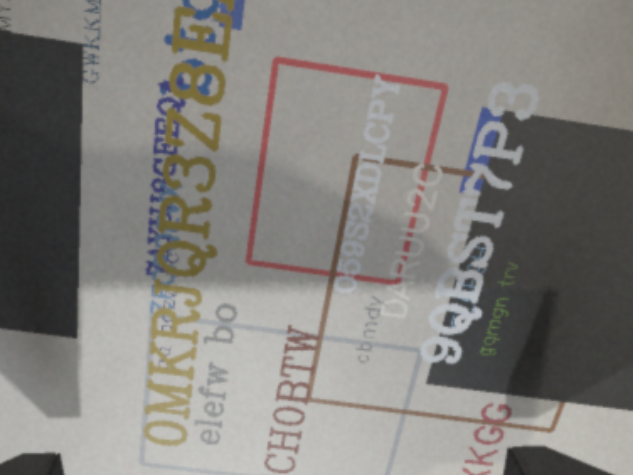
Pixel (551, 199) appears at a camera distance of 0.11 metres.
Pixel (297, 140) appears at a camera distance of 0.10 metres.
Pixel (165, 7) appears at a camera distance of 0.10 metres.
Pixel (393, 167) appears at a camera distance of 0.11 metres.
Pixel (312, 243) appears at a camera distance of 0.11 metres.
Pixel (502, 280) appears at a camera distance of 0.11 metres.
